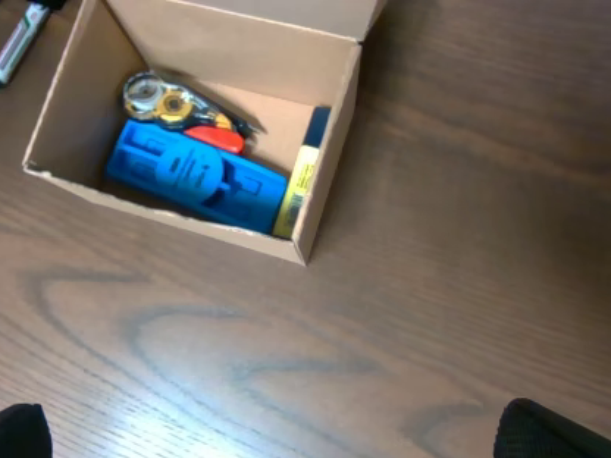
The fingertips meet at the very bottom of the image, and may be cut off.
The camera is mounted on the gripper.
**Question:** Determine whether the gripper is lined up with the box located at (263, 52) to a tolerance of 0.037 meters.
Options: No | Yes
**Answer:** No

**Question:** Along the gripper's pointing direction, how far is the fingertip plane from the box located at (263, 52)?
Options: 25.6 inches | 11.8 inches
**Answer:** 11.8 inches

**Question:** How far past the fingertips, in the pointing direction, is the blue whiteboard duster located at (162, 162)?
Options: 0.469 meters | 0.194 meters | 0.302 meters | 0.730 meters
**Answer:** 0.302 meters

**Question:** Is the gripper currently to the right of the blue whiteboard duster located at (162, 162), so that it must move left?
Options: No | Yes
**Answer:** Yes

